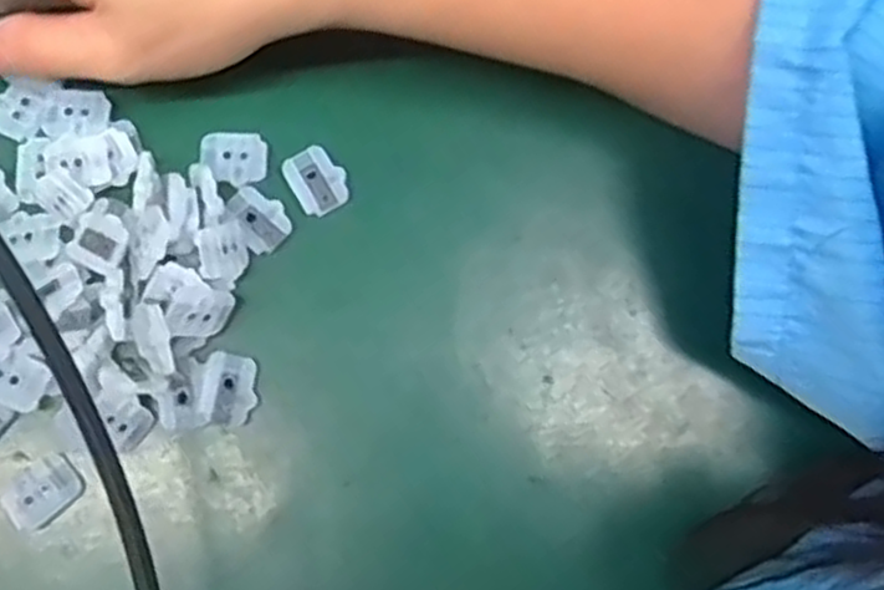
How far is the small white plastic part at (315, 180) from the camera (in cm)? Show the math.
Edge pixels: (300, 151), (334, 210)
Actual span ≈ 2.2 cm
Apparent span = √((334 - 300)² + (210 - 151)²) = 68 px
Focal length ≈ 910 px
Distance = focal length × actual span / apparent span = 910 × 2.2 / 68 = 29.4 cm
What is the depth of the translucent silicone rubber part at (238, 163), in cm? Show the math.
Edge pixels: (199, 158), (268, 158)
Actual span ≈ 2.2 cm
Apparent span = 268 - 199 = 69 px
Distance = focal length × actual span / apparent span = 910 × 2.2 / 69 = 29.0 cm
